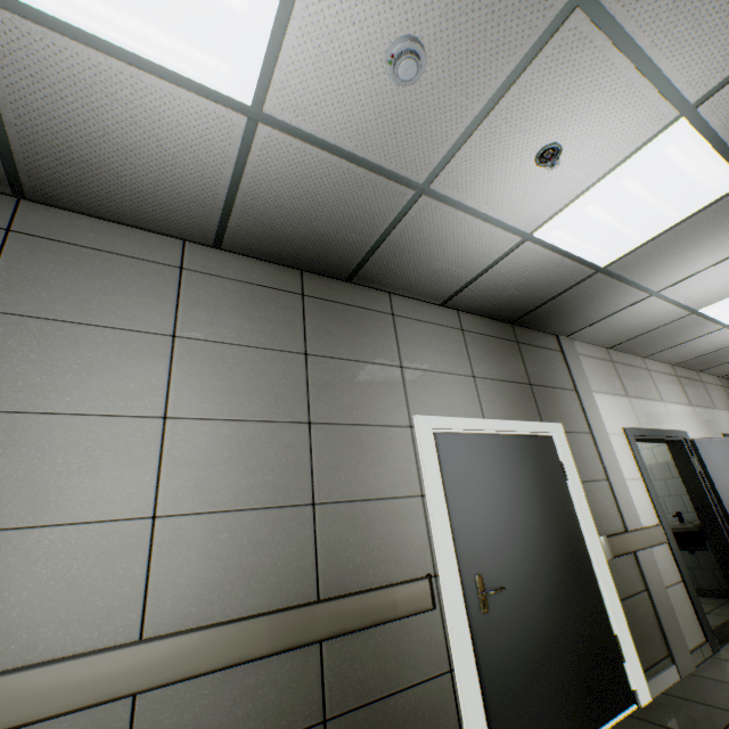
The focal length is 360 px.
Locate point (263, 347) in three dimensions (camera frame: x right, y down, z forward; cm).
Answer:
(-66, -11, 238)

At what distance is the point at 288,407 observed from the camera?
2.30m

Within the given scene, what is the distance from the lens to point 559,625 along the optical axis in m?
2.67

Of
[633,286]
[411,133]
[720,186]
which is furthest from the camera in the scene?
[633,286]

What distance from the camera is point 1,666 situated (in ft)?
4.37

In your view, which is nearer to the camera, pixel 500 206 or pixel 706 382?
pixel 500 206

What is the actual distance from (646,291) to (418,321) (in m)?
2.40

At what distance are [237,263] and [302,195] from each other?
2.32 ft

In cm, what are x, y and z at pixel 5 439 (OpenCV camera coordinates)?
(-156, 32, 158)

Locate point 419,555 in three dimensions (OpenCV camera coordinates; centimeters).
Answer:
(36, 123, 235)

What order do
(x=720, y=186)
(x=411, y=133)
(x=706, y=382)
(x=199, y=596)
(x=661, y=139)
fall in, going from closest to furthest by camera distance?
(x=199, y=596) → (x=411, y=133) → (x=661, y=139) → (x=720, y=186) → (x=706, y=382)

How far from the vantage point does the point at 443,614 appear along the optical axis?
2270mm

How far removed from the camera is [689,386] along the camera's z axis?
19.7 feet

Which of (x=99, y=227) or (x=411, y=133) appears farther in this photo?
(x=99, y=227)

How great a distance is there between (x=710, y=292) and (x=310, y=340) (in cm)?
420

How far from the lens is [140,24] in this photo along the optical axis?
137 centimetres

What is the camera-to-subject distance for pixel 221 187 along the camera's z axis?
6.70 feet

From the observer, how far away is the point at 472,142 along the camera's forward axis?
1960mm

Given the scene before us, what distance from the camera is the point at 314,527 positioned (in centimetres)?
209

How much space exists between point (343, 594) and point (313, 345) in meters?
1.53

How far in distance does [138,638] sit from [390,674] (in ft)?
4.24

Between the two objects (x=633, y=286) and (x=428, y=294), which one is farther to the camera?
(x=633, y=286)

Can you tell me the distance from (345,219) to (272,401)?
4.12ft
